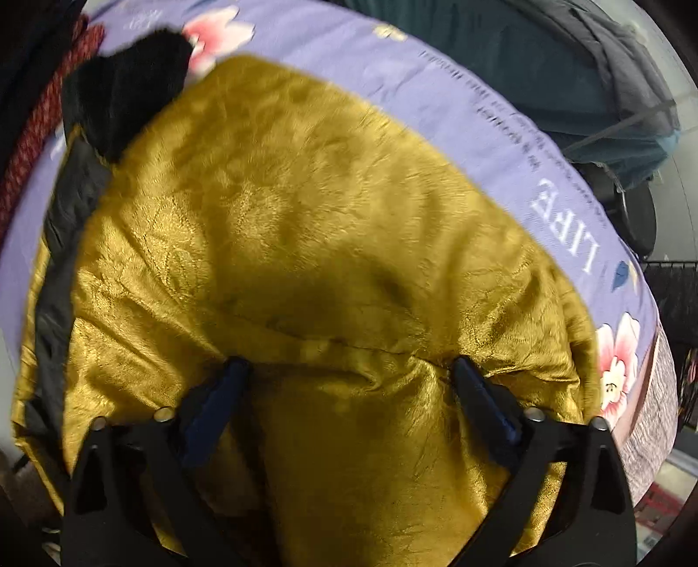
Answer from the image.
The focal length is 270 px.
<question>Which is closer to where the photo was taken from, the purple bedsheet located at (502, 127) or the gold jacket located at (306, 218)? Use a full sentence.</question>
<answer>Out of the purple bedsheet located at (502, 127) and the gold jacket located at (306, 218), closest to the camera is the gold jacket.</answer>
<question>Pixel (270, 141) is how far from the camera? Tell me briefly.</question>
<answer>Pixel (270, 141) sits 11.2 cm from the camera.</answer>
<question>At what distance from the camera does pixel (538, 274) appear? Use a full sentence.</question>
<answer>Seen from the camera, pixel (538, 274) lies at a depth of 12.6 cm.</answer>
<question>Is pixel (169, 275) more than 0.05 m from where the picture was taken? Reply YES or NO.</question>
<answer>YES</answer>
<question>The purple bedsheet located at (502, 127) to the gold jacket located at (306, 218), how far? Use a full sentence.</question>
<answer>From the purple bedsheet located at (502, 127) to the gold jacket located at (306, 218) it is 19.5 cm.</answer>
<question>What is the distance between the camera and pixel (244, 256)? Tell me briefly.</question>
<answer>Pixel (244, 256) lies at roughly 10.5 cm from the camera.</answer>
